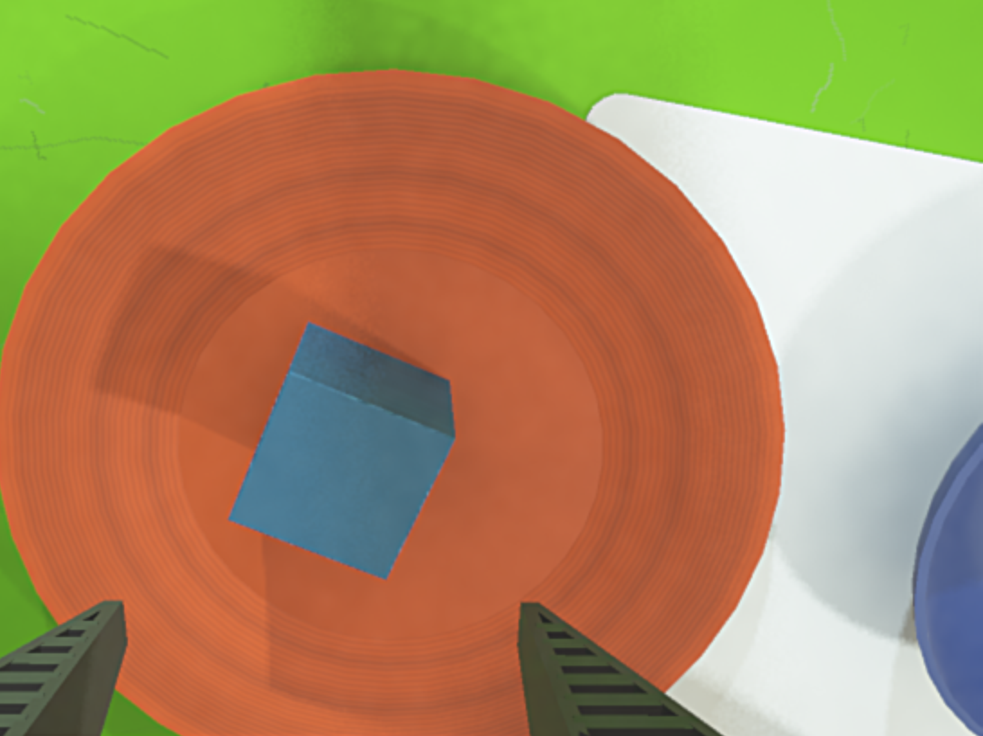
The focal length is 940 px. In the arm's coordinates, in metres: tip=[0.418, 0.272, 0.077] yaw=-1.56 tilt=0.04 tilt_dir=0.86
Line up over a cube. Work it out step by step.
Cube: pixel (348, 452)
Going straight down, the gripper lands at: (353, 433)
Offset right in the image ≈ -0.002 m
Offset up in the image ≈ -0.005 m
Image right, in the arm's axes = (cos(yaw), sin(yaw)) = (cos(-1.56), sin(-1.56)) = (0.011, -1.000)
Image up, in the arm's axes = (-sin(yaw), cos(yaw)) = (1.000, 0.011)
Move = offset right × image right + offset up × image up = -0.002 × (0.011, -1.000) + (-0.005) × (1.000, 0.011) = (-0.005, 0.002) m
New position = tip + move = (0.418, 0.272) + (-0.005, 0.002) = (0.413, 0.274) m
Distance to move = √((-0.005)² + 0.002²) = 0.005 m
Lined up before moving (within 0.02 m)? 0.005 < 0.02, so yes
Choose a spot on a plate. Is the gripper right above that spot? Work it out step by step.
Plate: pixel (440, 276)
Going straight down, the gripper lands at: (353, 433)
Offset right in the image ≈ 0.022 m
Offset up in the image ≈ 0.031 m
Image right, in the arm's axes = (cos(yaw), sin(yaw)) = (cos(-1.56), sin(-1.56)) = (0.011, -1.000)
Image up, in the arm's axes = (-sin(yaw), cos(yaw)) = (1.000, 0.011)
Move = offset right × image right + offset up × image up = 0.022 × (0.011, -1.000) + 0.031 × (1.000, 0.011) = (0.031, -0.022) m
New position = tip + move = (0.418, 0.272) + (0.031, -0.022) = (0.449, 0.250) m
Distance to move = √(0.031² + (-0.022)²) = 0.038 m
Lined up (within 0.02 m)? 0.038 ≥ 0.02, so no
